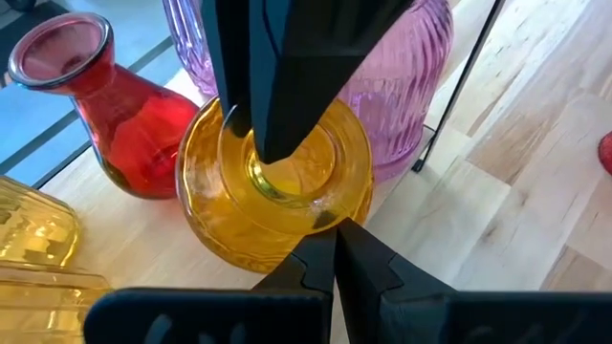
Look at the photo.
As seen in the photo, which lies farther from the camera: the red vase at pixel (125,124) or the surface at (552,152)? -> The surface at (552,152)
distance from the red vase at pixel (125,124) to the surface at (509,233), in cm? Roughly is fine. Spell it out. -> Twenty-five centimetres
Need depth of the surface at (522,284) from the camera. Report lengths in cm. Roughly is fine. Spell it out. -> Twenty centimetres
does the surface at (316,262) sit further than 10 centimetres away from the lens
Return a boolean. -> False
Along the viewing direction, how far away is the surface at (70,134), in cm? Roughly is fine. Spell it out. -> One hundred forty-six centimetres
